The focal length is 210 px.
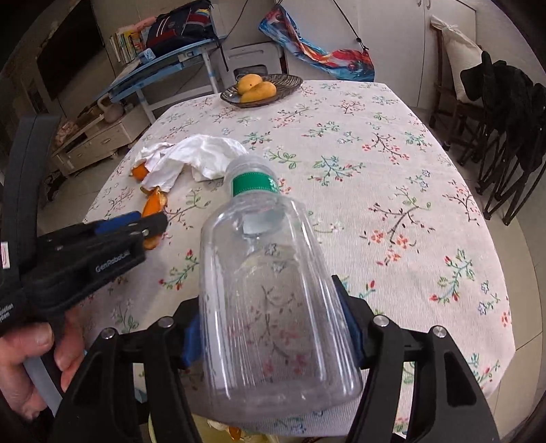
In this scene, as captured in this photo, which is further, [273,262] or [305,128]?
[305,128]

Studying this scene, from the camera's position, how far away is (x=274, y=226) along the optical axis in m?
0.099

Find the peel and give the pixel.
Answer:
(152,242)

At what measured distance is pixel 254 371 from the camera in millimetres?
61

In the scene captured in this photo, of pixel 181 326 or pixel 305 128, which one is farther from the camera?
pixel 305 128

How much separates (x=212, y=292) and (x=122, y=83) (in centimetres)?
139.8

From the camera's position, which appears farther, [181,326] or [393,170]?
[393,170]

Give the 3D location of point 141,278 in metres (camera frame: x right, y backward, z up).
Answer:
(-0.112, -0.150, -0.047)

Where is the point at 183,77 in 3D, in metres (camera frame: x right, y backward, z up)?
(-0.631, -1.137, 1.025)

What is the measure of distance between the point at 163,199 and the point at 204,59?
1.189 meters

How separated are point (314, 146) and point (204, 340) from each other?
20.8cm

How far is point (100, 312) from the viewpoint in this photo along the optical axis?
0.131 metres

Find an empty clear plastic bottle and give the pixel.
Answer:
(273,290)

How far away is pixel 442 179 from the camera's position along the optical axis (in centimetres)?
15.7

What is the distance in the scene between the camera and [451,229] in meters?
0.125

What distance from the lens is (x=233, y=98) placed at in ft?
1.087

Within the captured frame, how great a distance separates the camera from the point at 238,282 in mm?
85

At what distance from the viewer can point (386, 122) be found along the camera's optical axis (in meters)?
0.232

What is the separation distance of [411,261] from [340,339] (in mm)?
91
